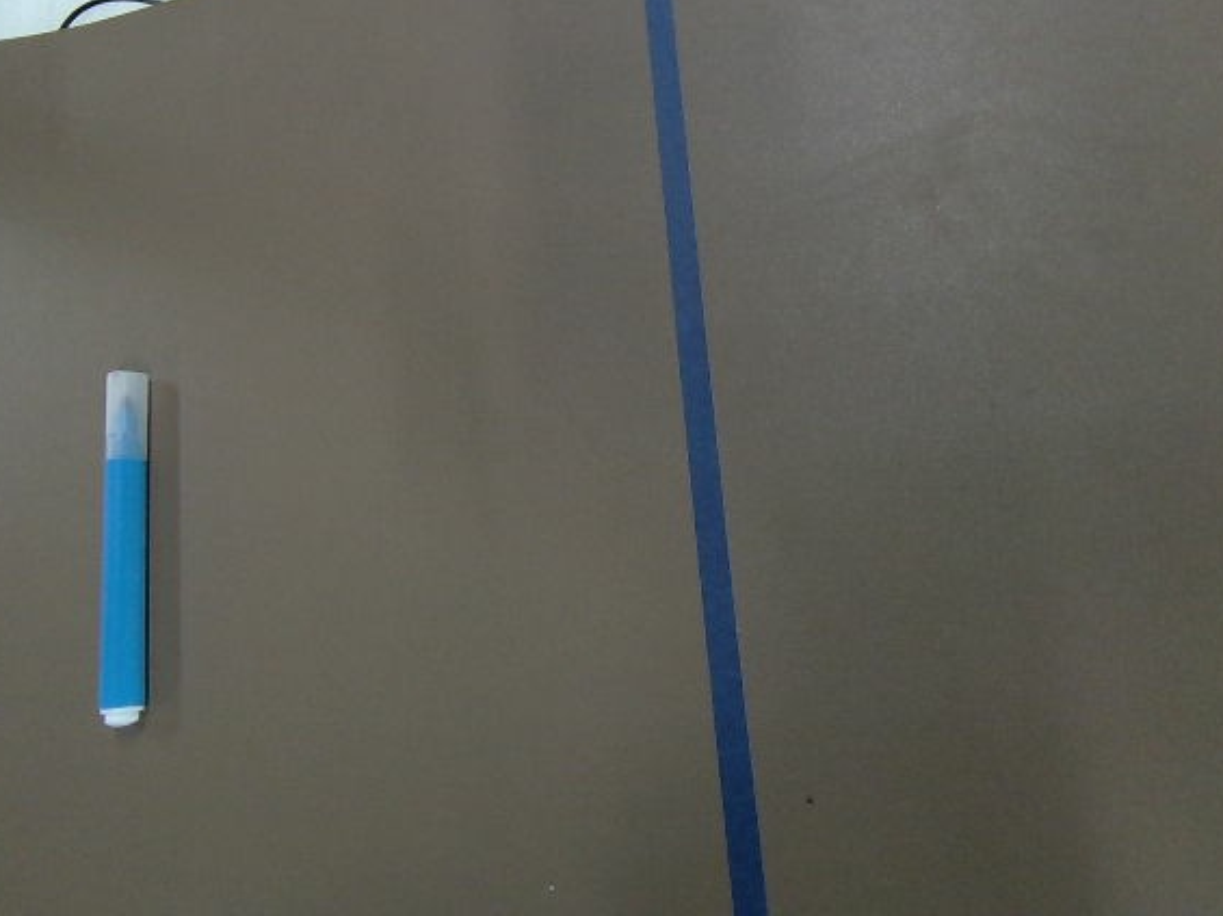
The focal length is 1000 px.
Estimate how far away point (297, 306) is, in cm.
39.1
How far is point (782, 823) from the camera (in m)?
0.297
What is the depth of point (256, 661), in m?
0.362
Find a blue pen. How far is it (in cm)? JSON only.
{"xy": [128, 551], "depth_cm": 37.9}
